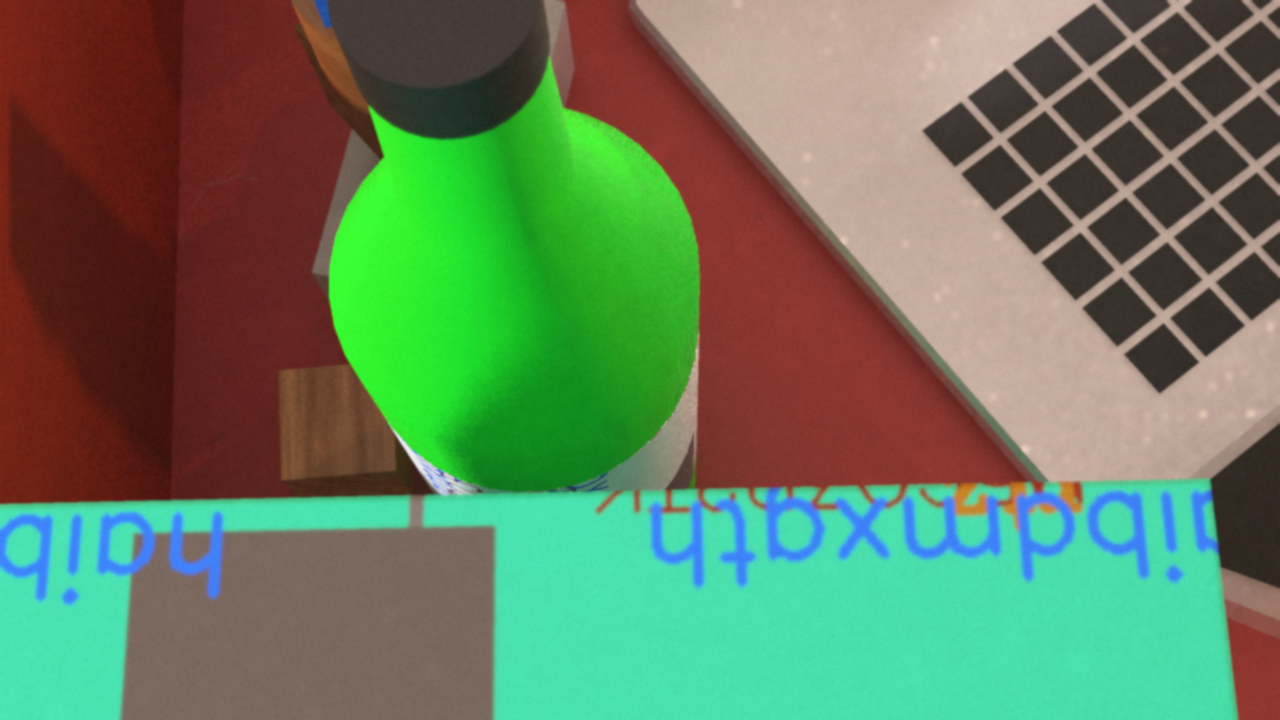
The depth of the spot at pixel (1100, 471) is 51 cm.
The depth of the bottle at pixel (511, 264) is 30 cm.
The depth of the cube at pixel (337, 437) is 50 cm.
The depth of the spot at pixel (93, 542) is 21 cm.
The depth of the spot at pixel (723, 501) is 21 cm.
